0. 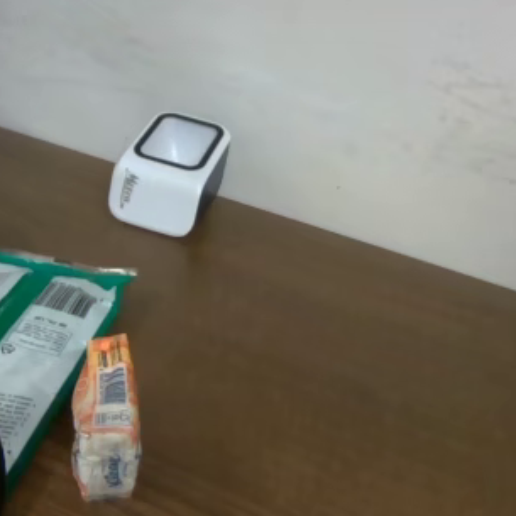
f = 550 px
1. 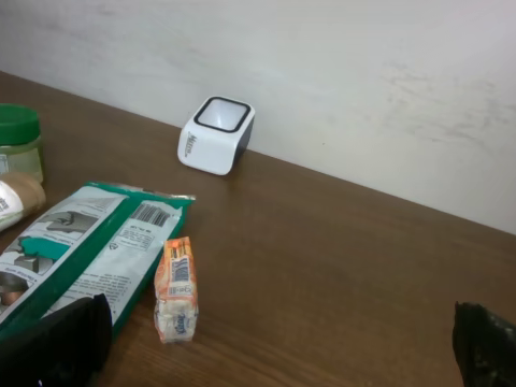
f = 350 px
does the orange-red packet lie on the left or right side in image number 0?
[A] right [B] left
[B] left
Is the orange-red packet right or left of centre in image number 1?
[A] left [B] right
[A] left
